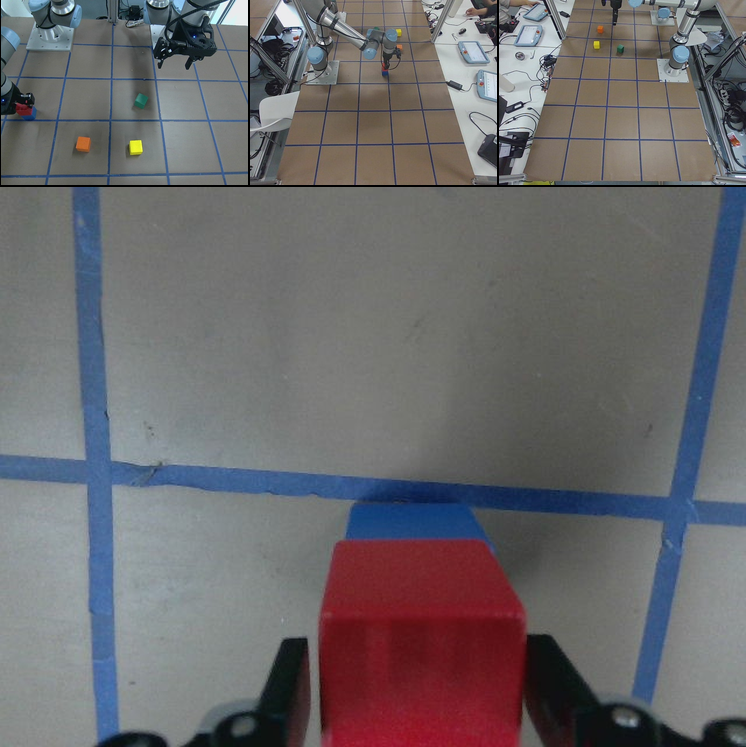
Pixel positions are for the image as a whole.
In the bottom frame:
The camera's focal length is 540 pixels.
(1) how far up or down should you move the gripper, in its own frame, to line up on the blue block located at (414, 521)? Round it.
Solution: 3 centimetres up
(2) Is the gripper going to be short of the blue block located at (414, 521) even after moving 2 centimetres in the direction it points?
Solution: Yes
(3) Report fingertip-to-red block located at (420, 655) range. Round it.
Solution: 3 centimetres
